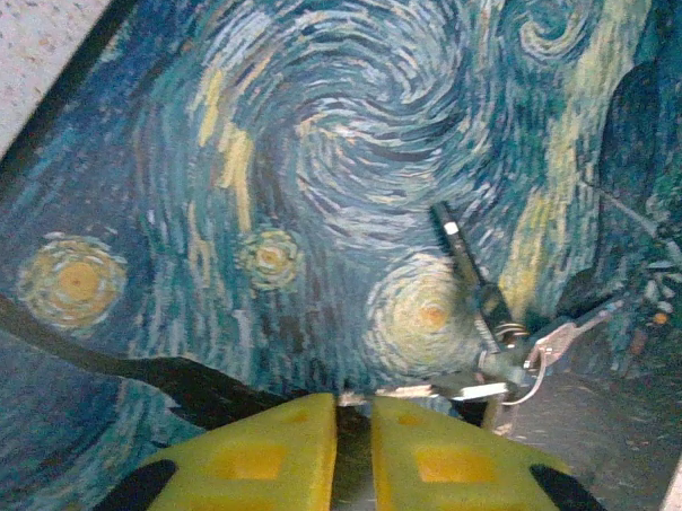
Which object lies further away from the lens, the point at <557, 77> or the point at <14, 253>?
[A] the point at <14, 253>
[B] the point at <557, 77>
B
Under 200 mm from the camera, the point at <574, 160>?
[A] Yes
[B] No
A
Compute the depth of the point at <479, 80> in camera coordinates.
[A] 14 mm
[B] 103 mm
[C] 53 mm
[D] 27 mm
B
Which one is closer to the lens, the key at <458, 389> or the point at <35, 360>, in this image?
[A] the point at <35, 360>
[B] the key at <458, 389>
A
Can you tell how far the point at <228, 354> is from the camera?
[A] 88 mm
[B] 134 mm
A
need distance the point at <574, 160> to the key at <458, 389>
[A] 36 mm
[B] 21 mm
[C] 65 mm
C
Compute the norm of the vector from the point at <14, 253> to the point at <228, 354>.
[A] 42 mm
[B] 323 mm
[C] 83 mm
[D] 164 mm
A
